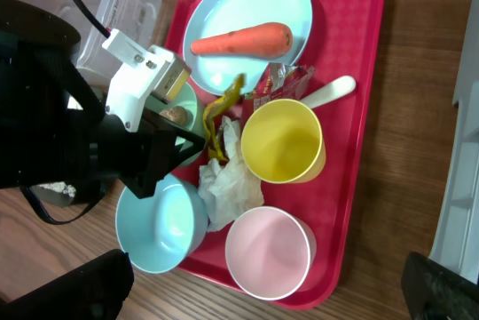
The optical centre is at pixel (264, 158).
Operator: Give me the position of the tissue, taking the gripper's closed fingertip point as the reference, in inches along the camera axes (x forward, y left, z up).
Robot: (8.3, 1.4, 0.0)
